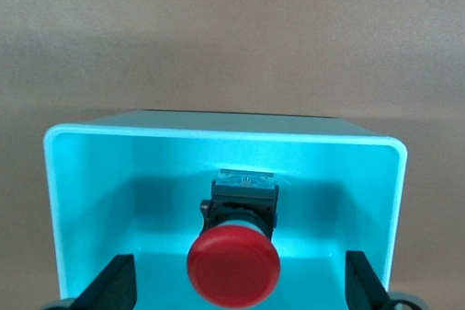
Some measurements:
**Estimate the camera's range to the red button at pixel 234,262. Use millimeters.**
148 millimeters

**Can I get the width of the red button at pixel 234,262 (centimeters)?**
4 centimeters

